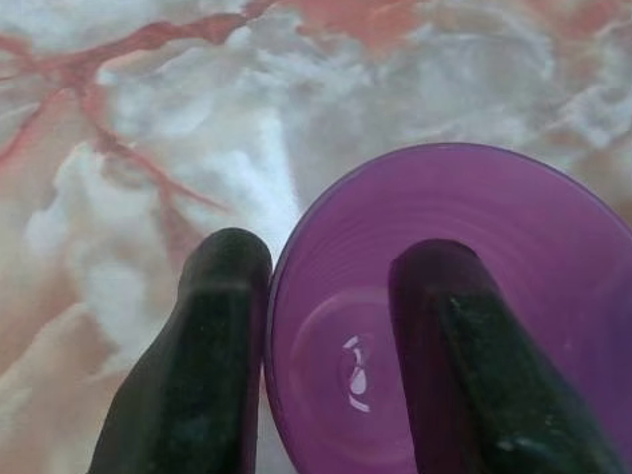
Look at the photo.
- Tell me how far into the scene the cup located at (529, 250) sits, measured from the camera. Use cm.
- 12.9cm.
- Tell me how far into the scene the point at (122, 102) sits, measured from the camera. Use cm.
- 20.5cm.
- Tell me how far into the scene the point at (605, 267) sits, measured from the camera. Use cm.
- 11.9cm.
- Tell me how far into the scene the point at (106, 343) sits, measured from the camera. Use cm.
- 16.7cm.
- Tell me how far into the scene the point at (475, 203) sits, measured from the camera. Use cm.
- 12.6cm.
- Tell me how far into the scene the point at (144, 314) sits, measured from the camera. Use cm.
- 17.2cm.
